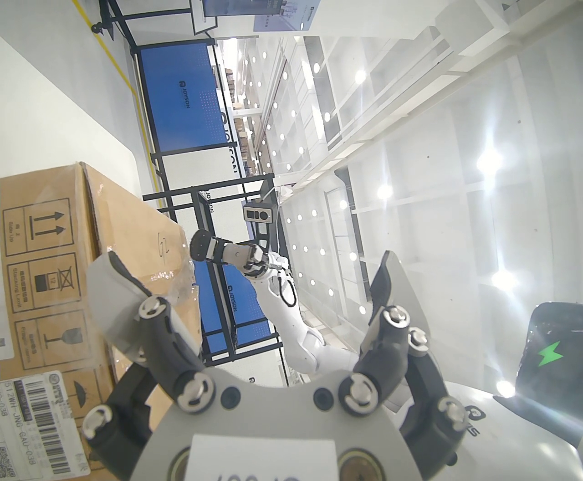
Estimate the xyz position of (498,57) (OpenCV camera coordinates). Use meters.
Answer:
(3.343, -2.846, 2.876)

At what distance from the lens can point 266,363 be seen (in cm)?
323.3

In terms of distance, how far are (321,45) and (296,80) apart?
77.3 cm

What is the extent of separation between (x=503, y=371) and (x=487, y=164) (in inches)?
139.17

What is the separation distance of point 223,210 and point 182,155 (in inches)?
35.86

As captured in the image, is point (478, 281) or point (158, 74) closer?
point (158, 74)

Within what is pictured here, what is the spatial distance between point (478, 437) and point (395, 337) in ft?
1.41

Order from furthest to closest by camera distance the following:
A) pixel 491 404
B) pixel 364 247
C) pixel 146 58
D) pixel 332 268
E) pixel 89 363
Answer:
pixel 332 268
pixel 364 247
pixel 146 58
pixel 491 404
pixel 89 363

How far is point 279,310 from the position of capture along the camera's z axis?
0.50 metres

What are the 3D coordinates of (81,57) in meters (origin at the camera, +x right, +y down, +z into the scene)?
(-1.520, -1.441, 1.492)

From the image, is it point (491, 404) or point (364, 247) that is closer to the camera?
point (491, 404)

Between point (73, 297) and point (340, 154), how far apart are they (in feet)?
17.40

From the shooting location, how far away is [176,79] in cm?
279.0

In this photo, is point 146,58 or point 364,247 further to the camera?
point 364,247

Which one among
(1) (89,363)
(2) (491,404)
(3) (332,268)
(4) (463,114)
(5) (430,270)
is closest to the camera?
(1) (89,363)

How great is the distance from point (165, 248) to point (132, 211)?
93 mm

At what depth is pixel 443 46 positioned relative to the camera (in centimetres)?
311.4

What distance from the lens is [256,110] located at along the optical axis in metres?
4.98

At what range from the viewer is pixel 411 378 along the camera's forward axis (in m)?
0.07

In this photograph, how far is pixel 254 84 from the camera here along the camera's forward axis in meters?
4.79

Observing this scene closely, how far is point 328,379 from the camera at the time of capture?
0.06 meters

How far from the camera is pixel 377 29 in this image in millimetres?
3064

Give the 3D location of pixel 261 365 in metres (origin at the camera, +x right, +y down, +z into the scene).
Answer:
(-0.259, 1.809, 3.227)
